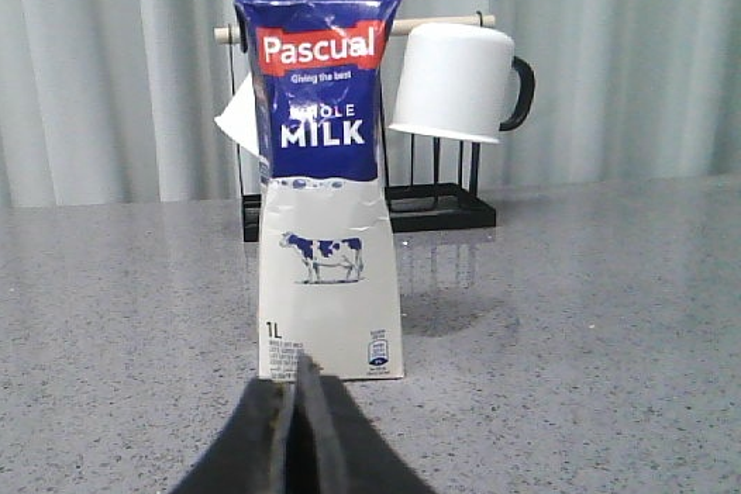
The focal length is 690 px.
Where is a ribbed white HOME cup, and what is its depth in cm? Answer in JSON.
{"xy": [457, 65], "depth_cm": 54.3}
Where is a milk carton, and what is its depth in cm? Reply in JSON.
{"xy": [316, 19], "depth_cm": 29.7}
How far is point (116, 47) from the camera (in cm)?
75.0
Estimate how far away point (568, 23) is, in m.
0.735
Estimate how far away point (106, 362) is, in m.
0.392
